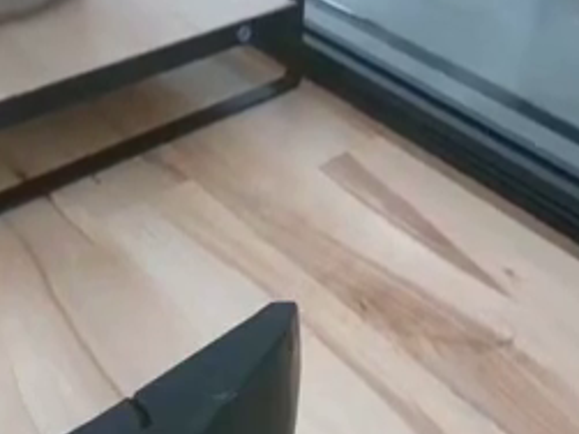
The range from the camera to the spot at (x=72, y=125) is 351 millimetres.
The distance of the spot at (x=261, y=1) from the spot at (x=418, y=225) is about 140 millimetres.
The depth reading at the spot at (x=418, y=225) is 304 millimetres.
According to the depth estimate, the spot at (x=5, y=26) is 333 millimetres from the camera.
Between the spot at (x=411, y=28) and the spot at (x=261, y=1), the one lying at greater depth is the spot at (x=411, y=28).
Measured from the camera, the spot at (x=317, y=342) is 256 millimetres away.
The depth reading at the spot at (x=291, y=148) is 343 millimetres.
